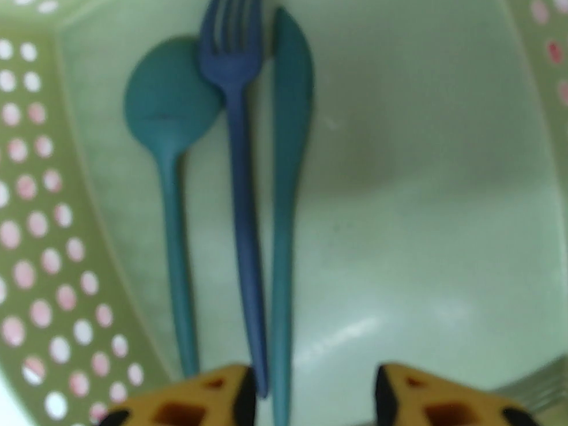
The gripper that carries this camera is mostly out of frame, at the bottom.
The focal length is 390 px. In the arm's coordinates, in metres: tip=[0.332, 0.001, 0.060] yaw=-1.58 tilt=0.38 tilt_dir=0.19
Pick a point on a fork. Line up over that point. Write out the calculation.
Fork: pixel (229, 51)
Spot straight below the gripper: (333, 305)
Gap right in the picture ≈ -0.035 m
Gap up in the picture ≈ 0.096 m
Picture right, in the arm's axes = (cos(yaw), sin(yaw)) = (cos(-1.58), sin(-1.58)) = (-0.009, -1.000)
Picture up, in the arm's axes = (-sin(yaw), cos(yaw)) = (1.000, -0.009)
Move = gap right · picture right + gap up · picture up = -0.035 · (-0.009, -1.000) + 0.096 · (1.000, -0.009) = (0.096, 0.034) m
New position = tip + move = (0.332, 0.001) + (0.096, 0.034) = (0.428, 0.035) m
Length of the move = √(0.096² + 0.034²) = 0.102 m
Lined up to begin with (within 0.02 m)? 0.102 ≥ 0.02, so no
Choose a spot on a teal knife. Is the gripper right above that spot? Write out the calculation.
Teal knife: pixel (293, 63)
Spot straight below the gripper: (333, 305)
Gap right in the picture ≈ -0.014 m
Gap up in the picture ≈ 0.091 m
Picture right, in the arm's axes = (cos(yaw), sin(yaw)) = (cos(-1.58), sin(-1.58)) = (-0.009, -1.000)
Picture up, in the arm's axes = (-sin(yaw), cos(yaw)) = (1.000, -0.009)
Move = gap right · picture right + gap up · picture up = -0.014 · (-0.009, -1.000) + 0.091 · (1.000, -0.009) = (0.091, 0.013) m
New position = tip + move = (0.332, 0.001) + (0.091, 0.013) = (0.423, 0.014) m
Length of the move = √(0.091² + 0.013²) = 0.092 m
Lined up (within 0.02 m)? 0.092 ≥ 0.02, so no
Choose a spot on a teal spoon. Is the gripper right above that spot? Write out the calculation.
Teal spoon: pixel (173, 106)
Spot straight below the gripper: (333, 305)
Gap right in the picture ≈ -0.056 m
Gap up in the picture ≈ 0.076 m
Picture right, in the arm's axes = (cos(yaw), sin(yaw)) = (cos(-1.58), sin(-1.58)) = (-0.009, -1.000)
Picture up, in the arm's axes = (-sin(yaw), cos(yaw)) = (1.000, -0.009)
Move = gap right · picture right + gap up · picture up = -0.056 · (-0.009, -1.000) + 0.076 · (1.000, -0.009) = (0.077, 0.055) m
New position = tip + move = (0.332, 0.001) + (0.077, 0.055) = (0.409, 0.056) m
Length of the move = √(0.077² + 0.055²) = 0.095 m
Lined up (within 0.02 m)? 0.095 ≥ 0.02, so no
